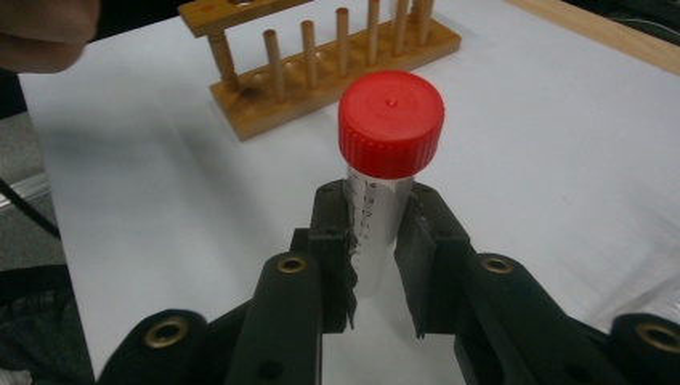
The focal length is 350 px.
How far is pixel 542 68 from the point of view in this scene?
0.33m

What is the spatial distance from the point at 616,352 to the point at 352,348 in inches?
5.86

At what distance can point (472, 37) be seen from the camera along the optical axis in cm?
37.0

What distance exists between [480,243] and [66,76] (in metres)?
0.41

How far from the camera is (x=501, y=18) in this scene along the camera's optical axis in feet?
1.29

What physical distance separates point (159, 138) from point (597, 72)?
1.315 feet

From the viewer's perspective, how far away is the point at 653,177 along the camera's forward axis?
0.823 feet

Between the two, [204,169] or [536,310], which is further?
[204,169]

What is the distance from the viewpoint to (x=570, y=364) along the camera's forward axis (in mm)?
47

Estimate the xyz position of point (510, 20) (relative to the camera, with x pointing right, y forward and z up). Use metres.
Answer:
(0.192, 0.388, 0.193)

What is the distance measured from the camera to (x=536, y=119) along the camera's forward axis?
11.46 inches

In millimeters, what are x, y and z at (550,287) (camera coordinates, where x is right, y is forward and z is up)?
(125, 205, -57)

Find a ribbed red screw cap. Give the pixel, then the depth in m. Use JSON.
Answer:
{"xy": [390, 122], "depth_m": 0.052}

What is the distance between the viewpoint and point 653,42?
38.8cm

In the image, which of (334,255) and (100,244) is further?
(100,244)

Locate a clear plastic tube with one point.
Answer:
[377,217]

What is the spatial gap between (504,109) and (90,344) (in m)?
0.34

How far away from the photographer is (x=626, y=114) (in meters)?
0.29

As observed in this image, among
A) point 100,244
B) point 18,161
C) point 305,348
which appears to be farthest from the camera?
point 18,161
